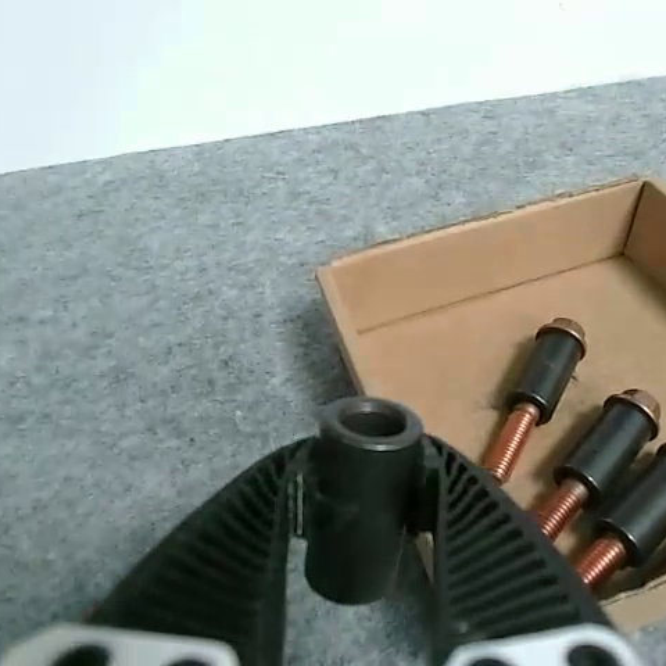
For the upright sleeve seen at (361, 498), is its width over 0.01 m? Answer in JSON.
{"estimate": true}
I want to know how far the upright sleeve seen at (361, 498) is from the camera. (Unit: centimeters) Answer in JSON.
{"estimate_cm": 11.2}
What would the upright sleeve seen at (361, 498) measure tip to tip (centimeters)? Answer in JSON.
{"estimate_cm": 4.0}
